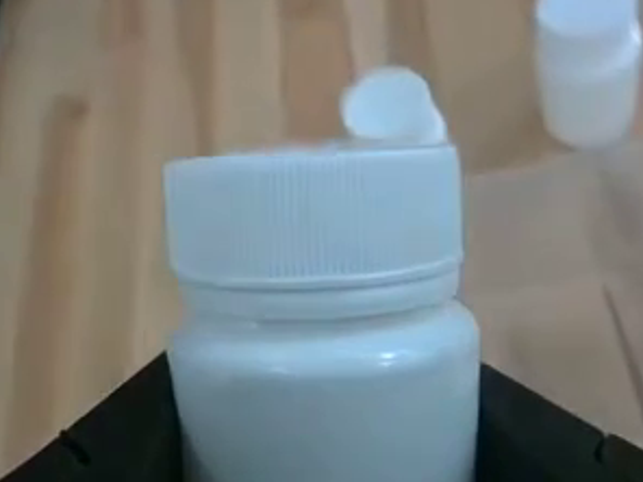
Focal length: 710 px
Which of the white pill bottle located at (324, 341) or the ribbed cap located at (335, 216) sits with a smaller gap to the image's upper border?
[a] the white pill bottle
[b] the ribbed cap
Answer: [b] the ribbed cap
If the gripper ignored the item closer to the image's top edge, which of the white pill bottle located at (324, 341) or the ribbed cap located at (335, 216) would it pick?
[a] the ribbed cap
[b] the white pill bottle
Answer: [b] the white pill bottle
